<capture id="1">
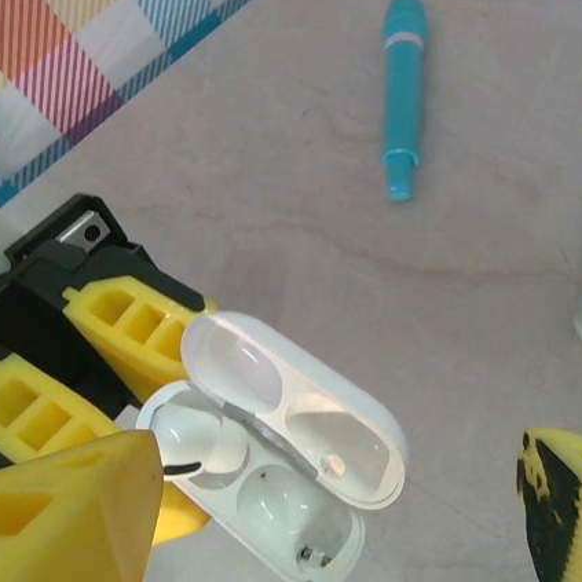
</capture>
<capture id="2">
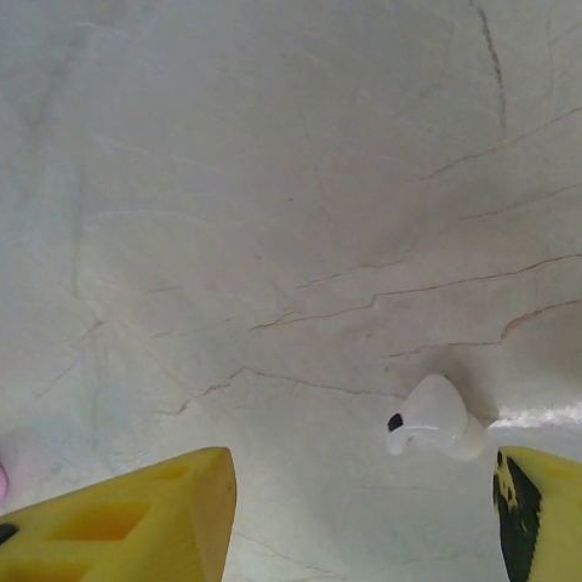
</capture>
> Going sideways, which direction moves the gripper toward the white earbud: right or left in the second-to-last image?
left
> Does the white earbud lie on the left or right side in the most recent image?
right
